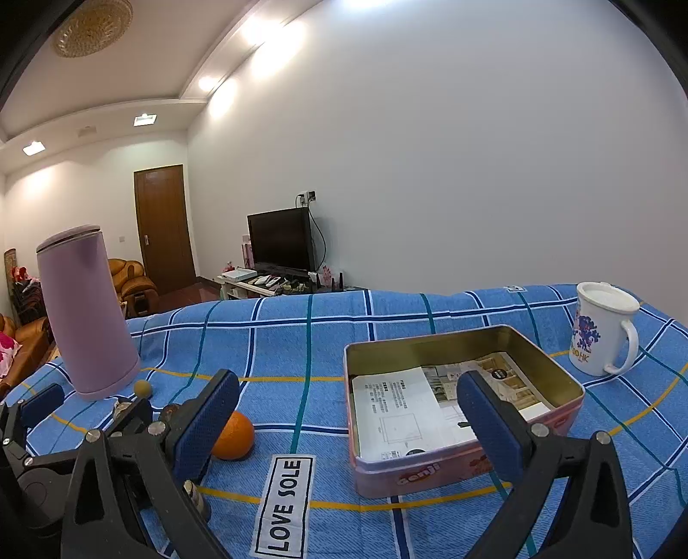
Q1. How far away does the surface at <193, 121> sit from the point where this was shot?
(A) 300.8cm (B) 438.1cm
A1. (A)

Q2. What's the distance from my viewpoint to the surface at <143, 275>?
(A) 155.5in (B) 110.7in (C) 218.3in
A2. (B)

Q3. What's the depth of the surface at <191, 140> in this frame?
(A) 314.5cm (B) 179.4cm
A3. (A)

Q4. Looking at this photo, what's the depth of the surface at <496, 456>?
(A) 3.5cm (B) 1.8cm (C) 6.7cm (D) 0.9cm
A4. (C)

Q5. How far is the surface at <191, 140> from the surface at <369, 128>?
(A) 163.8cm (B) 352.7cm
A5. (B)

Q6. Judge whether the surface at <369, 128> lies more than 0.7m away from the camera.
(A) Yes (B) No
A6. (A)

